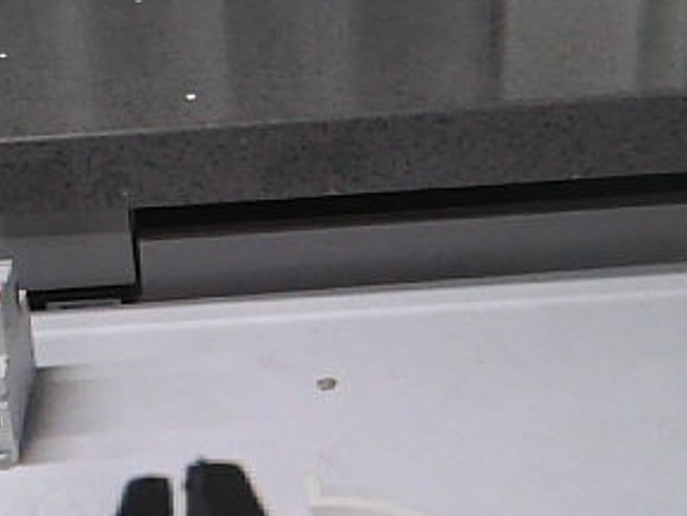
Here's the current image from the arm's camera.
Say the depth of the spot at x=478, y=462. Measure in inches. About 18.4 inches
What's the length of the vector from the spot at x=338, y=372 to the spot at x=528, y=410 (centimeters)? About 8.3 centimeters
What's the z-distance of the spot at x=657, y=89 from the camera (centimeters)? About 57.2 centimeters
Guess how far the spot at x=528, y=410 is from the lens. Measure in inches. About 19.7 inches
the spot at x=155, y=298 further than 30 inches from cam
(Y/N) N
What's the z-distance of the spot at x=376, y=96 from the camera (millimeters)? About 578 millimeters
